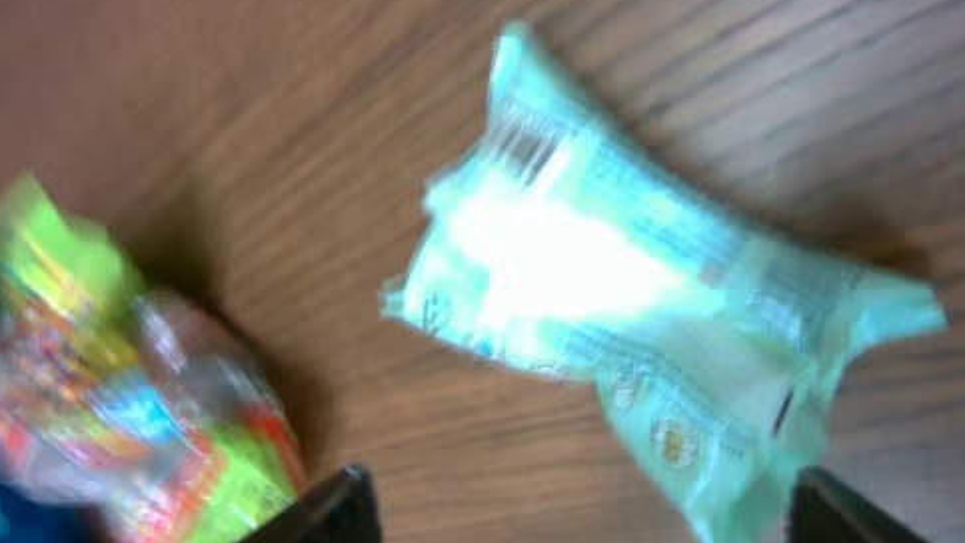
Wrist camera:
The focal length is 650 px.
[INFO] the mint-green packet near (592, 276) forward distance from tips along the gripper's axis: 6.3 centimeters.
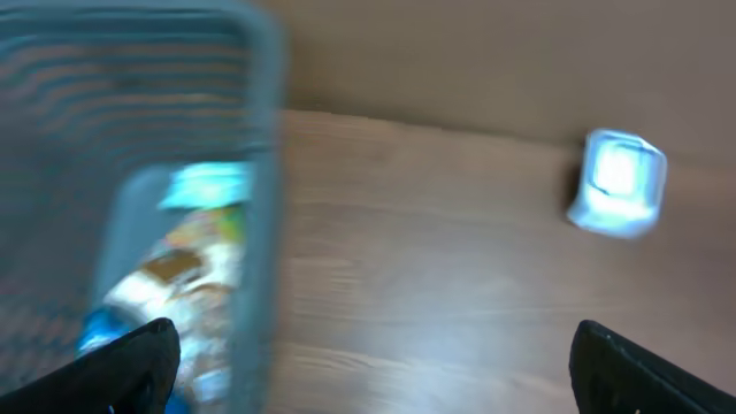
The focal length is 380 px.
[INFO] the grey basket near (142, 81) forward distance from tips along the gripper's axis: 36.3 centimeters.
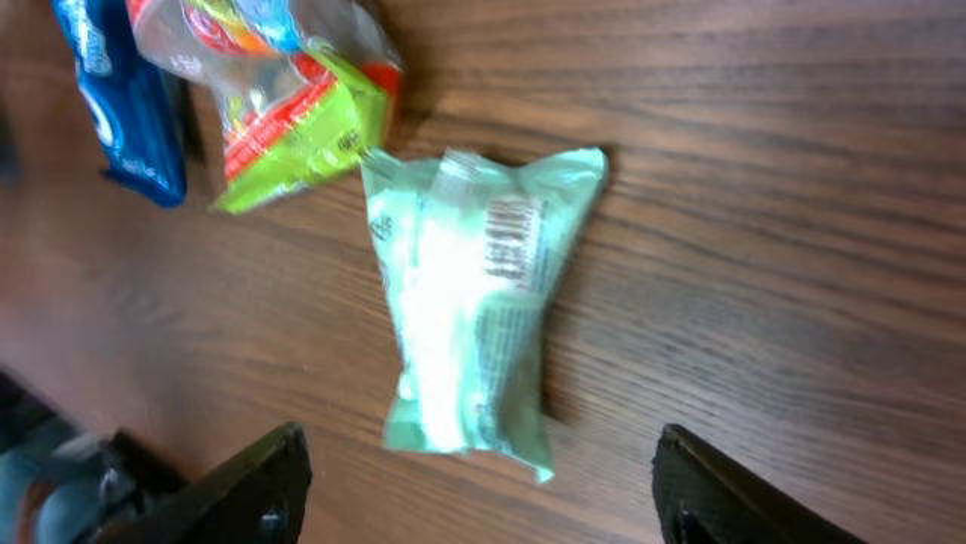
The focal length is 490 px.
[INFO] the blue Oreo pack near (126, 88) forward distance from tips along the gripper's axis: 17.8 centimeters.
